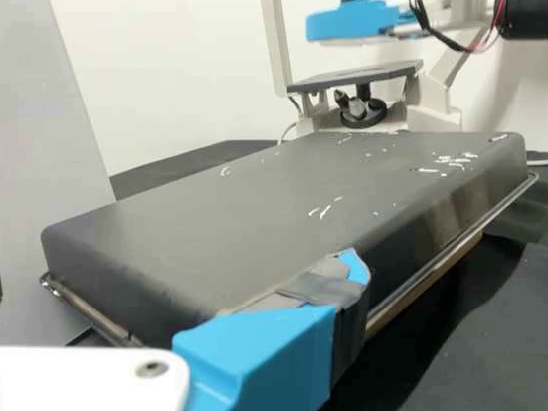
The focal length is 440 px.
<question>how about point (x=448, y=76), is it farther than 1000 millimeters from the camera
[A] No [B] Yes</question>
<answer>A</answer>
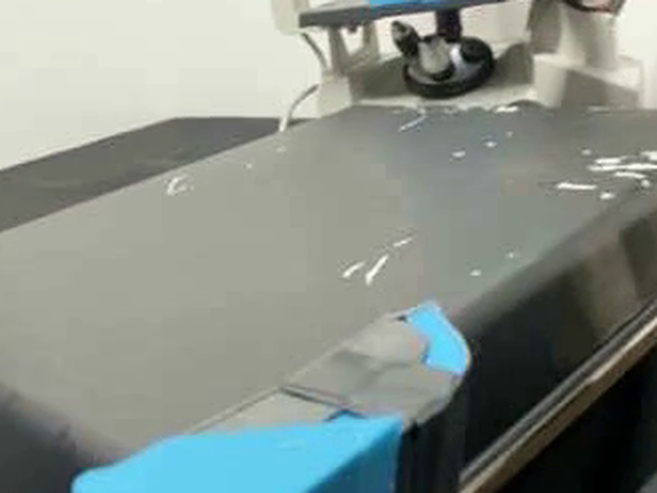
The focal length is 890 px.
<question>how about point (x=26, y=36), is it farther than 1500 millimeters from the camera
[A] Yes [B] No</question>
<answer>B</answer>
